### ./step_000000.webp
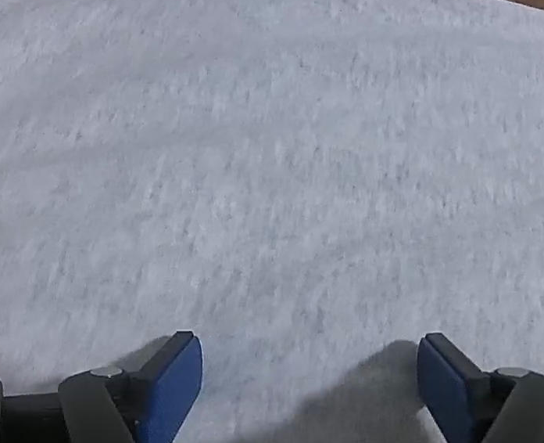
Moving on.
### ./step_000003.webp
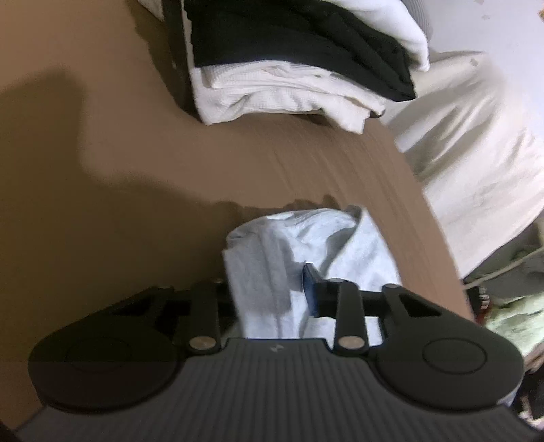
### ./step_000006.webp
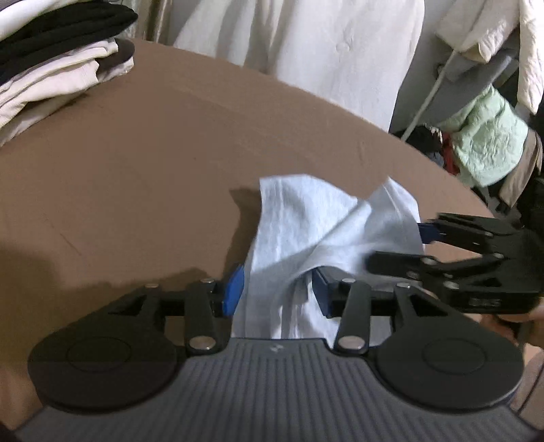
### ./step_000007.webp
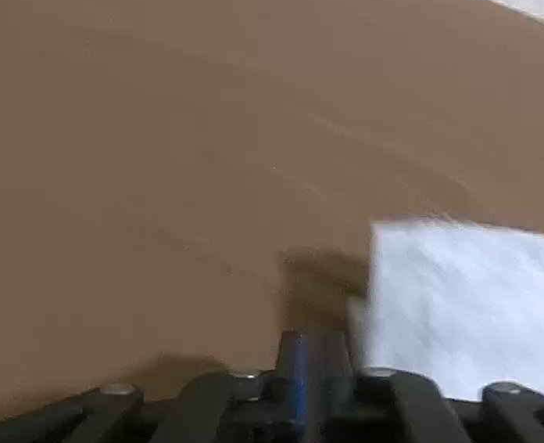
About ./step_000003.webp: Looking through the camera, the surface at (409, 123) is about 80.1 cm away.
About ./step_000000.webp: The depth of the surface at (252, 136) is 20.5 cm.
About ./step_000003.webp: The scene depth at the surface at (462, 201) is 76.0 cm.
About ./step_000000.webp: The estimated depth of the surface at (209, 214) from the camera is 18.9 cm.
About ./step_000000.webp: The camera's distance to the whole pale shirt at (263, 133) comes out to 20.6 cm.
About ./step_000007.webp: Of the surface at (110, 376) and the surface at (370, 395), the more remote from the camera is the surface at (110, 376).
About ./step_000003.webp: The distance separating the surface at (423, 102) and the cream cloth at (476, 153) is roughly 27.7 cm.
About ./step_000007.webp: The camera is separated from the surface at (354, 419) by 10.2 cm.
